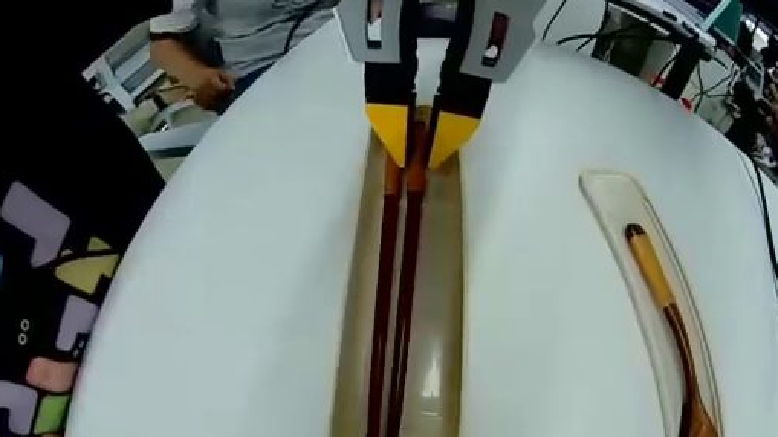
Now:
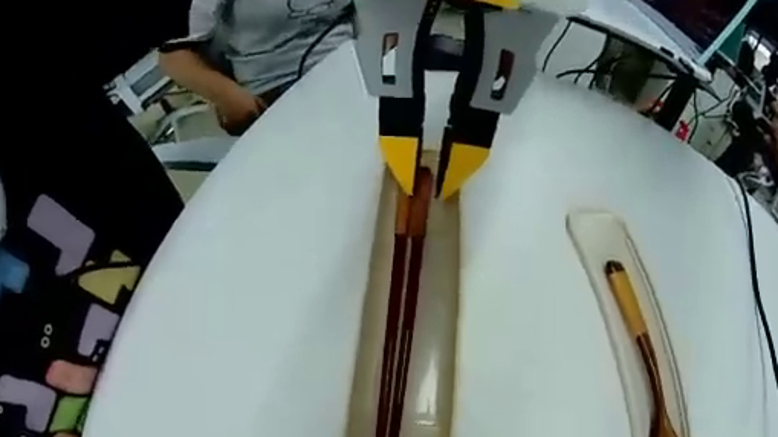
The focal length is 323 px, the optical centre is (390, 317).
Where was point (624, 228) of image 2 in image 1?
[641, 190]
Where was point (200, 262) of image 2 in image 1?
[180, 245]
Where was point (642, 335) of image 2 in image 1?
[670, 306]
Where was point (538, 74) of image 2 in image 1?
[537, 41]
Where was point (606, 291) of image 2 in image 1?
[627, 256]
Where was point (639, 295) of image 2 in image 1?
[662, 264]
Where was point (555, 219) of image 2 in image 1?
[567, 183]
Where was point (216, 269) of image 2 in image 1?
[195, 252]
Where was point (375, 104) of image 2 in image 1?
[360, 70]
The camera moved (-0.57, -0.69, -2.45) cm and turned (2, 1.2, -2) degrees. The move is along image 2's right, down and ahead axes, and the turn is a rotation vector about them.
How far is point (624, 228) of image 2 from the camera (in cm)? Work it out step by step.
In image 1: (641, 190)
Lens distortion: too large to triangulate
Depth by eye ≈ 19.5 cm
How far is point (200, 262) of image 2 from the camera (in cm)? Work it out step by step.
In image 1: (180, 245)
Lens distortion: too large to triangulate
Depth by eye ≈ 20.5 cm
